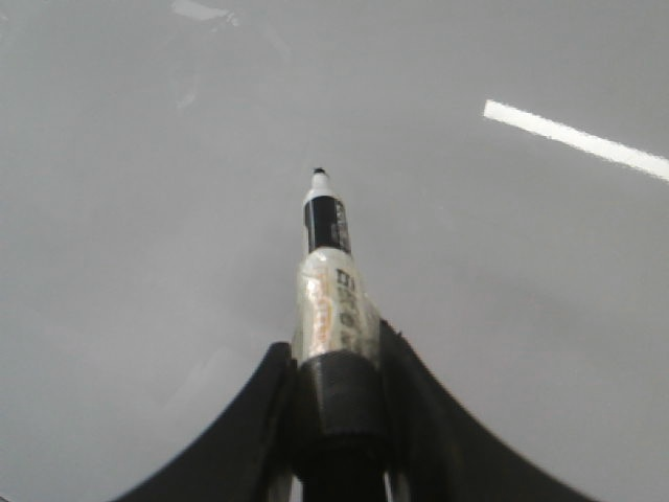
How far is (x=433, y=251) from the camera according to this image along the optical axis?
240mm

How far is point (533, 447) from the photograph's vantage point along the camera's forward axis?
0.240m

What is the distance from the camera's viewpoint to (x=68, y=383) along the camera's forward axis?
32.4cm

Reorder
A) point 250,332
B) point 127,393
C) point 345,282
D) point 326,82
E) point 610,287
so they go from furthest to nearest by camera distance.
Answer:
point 127,393, point 250,332, point 326,82, point 610,287, point 345,282

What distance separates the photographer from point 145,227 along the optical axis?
28.7cm

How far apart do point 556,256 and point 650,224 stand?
0.122ft

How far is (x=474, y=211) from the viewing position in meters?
0.231

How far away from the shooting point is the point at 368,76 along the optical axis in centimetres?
23.7

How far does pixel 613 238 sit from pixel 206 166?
19.4 centimetres

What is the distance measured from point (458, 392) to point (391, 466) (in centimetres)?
19.3

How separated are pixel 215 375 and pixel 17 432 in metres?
0.163

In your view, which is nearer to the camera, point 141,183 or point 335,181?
point 335,181

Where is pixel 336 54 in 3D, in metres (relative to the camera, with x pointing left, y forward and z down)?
(-0.002, 0.240, -0.085)

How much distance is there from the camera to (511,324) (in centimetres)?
23.4

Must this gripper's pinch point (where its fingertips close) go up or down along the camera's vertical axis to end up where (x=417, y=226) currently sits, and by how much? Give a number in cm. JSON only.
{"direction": "up", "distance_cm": 3.8}

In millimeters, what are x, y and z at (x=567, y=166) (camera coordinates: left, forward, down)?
(-98, 216, -30)

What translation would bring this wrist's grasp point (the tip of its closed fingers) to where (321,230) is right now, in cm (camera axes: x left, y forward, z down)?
(0.6, 2.2, -3.4)

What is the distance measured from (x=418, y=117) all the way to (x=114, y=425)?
0.257 metres

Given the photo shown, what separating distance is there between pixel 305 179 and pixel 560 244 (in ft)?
0.393

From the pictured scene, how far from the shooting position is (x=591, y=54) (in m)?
0.207

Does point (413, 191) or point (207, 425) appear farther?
point (207, 425)

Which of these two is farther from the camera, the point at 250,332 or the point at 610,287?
the point at 250,332

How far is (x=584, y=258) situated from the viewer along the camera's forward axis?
21.9 cm

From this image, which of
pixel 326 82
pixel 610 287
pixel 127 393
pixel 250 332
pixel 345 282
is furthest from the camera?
pixel 127 393

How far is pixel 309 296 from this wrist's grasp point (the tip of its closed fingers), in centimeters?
2.0

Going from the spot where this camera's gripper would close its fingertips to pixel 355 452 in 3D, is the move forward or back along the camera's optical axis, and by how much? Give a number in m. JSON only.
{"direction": "back", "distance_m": 0.040}

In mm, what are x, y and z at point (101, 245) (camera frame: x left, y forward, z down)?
(132, 298, 4)
